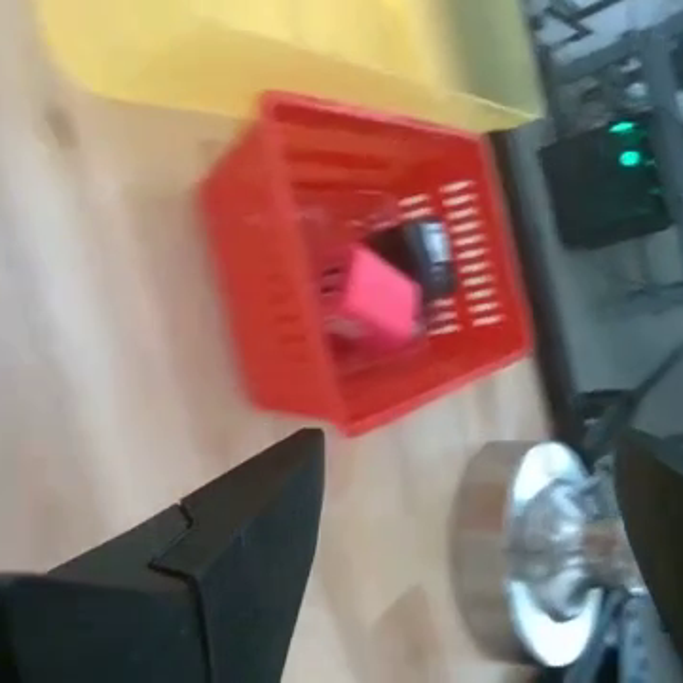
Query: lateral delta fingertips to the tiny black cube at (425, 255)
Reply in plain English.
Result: Looks like 0.006 m to the left.
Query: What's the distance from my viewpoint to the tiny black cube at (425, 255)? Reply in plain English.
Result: Its depth is about 0.293 m.
